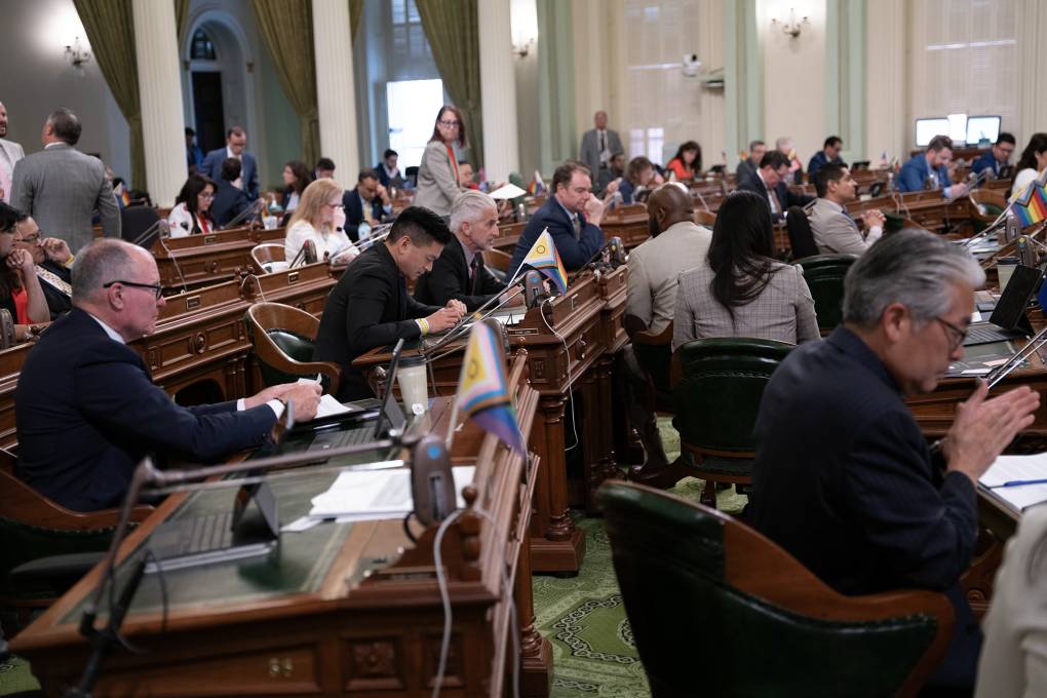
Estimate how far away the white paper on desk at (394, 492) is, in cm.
202.3
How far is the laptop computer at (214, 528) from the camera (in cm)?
185.6
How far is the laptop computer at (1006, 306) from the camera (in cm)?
364.3
